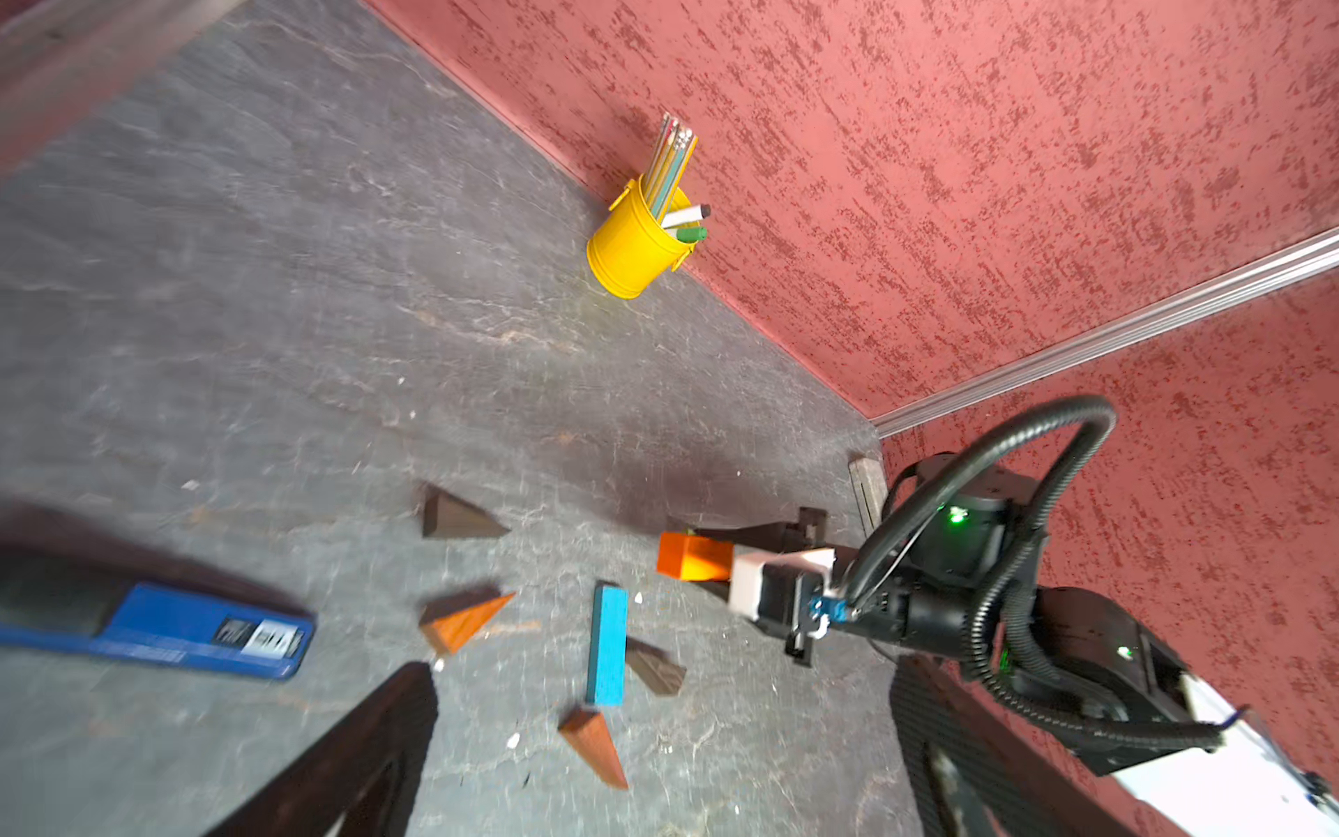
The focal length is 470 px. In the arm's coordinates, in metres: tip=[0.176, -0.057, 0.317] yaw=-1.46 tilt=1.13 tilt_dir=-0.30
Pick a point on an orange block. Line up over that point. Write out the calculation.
Orange block: at (691, 557)
Going straight down, the gripper lands at: (347, 692)
Gap right in the picture ~ 0.180 m
Gap up in the picture ~ 0.084 m
Picture right, in the arm's axes = (cos(yaw), sin(yaw)) = (cos(-1.46), sin(-1.46)) = (0.111, -0.994)
Picture up, in the arm's axes = (-sin(yaw), cos(yaw)) = (0.994, 0.111)
Move = gap right * picture right + gap up * picture up = 0.180 * (0.111, -0.994) + 0.084 * (0.994, 0.111) = (0.103, -0.170) m
Target = tip + move = (0.176, -0.057) + (0.103, -0.170) = (0.279, -0.227) m
Distance to move = sqrt(0.103**2 + (-0.170)**2) = 0.199 m
Lined up before the move (within 0.02 m)? 0.199 >= 0.02, so no
